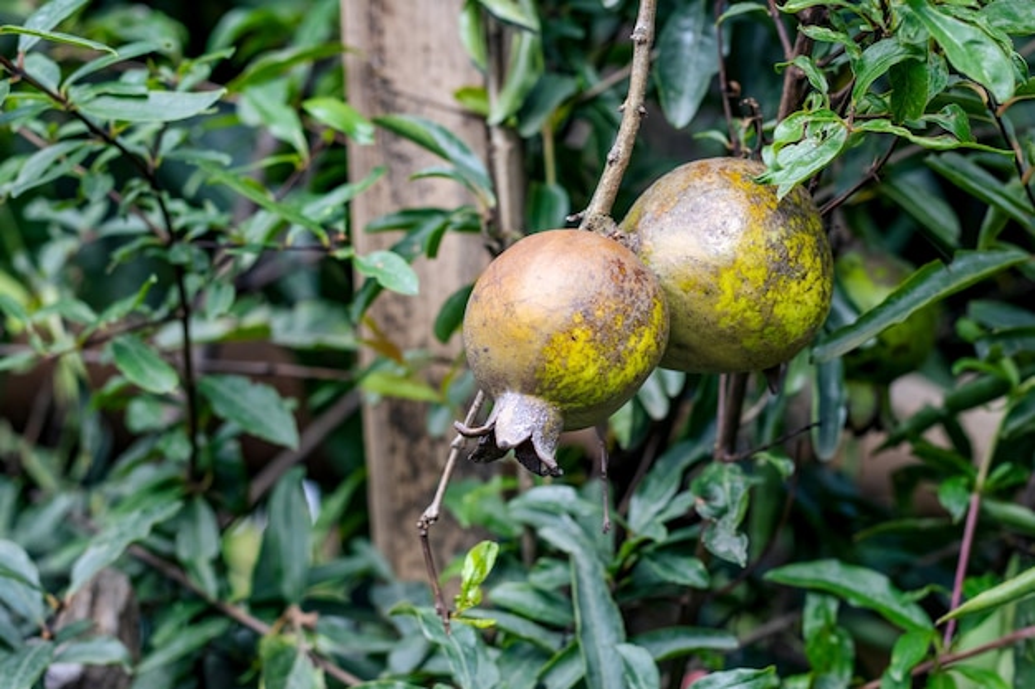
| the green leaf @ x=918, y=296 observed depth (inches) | 29.4 |
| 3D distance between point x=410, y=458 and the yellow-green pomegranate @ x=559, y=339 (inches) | 17.1 |
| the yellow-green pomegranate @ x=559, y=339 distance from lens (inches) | 22.9 |
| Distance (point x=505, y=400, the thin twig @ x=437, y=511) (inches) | 1.7 |
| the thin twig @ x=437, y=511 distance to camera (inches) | 23.5 |
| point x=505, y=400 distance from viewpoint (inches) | 23.4 |
